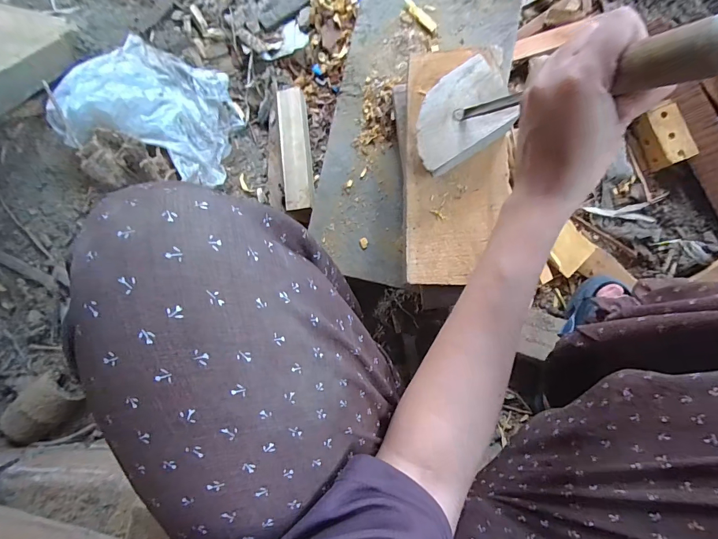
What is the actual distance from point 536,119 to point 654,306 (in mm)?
263

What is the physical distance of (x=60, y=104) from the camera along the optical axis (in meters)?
0.55

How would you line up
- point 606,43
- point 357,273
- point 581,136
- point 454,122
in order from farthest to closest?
point 357,273 > point 454,122 > point 581,136 > point 606,43

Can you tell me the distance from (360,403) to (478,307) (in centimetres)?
10.8

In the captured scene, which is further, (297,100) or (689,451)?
(297,100)

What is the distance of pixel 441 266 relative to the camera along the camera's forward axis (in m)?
0.41

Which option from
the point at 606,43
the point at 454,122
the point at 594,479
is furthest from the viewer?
the point at 454,122

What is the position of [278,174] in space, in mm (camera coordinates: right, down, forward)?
(-133, -157, 603)

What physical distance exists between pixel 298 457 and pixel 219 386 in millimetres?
66

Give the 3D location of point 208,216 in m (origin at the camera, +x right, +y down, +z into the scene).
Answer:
(-0.069, -0.024, 0.167)

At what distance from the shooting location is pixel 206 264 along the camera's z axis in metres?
0.16

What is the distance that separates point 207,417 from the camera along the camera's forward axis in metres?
0.17

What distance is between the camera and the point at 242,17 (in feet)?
2.12

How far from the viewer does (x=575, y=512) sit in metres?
0.30

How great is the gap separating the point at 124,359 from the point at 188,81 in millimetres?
640

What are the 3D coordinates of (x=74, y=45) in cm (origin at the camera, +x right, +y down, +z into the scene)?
(-48.8, -38.3, 62.2)

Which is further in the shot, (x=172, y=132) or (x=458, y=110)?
(x=172, y=132)

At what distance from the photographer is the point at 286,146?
60.6 centimetres

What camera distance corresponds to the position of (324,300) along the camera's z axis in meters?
0.22

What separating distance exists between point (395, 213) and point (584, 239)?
0.34 metres

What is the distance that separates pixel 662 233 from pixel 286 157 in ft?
2.16

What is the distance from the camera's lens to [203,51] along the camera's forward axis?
65.8 centimetres

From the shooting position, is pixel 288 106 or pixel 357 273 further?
pixel 288 106
